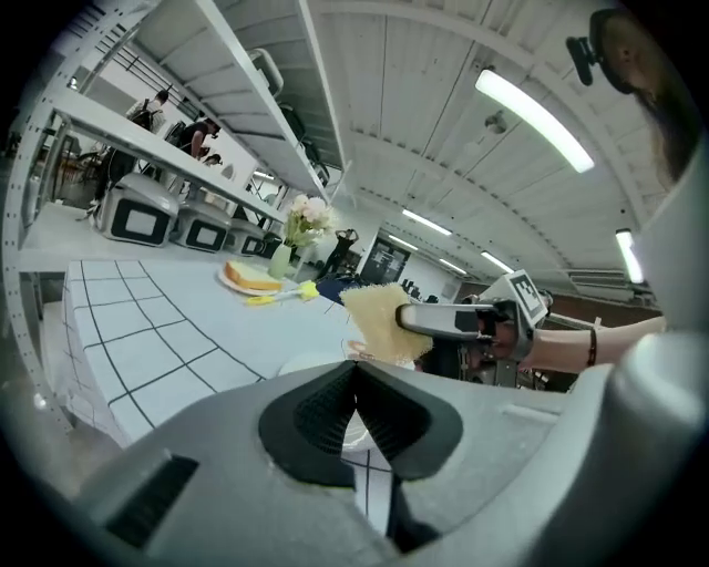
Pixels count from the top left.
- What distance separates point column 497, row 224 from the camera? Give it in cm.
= 263.2
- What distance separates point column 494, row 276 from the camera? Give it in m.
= 4.293
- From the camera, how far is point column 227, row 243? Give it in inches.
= 39.0
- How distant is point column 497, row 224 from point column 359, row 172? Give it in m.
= 3.177
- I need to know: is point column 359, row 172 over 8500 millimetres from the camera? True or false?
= false
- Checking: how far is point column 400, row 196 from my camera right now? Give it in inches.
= 147.4
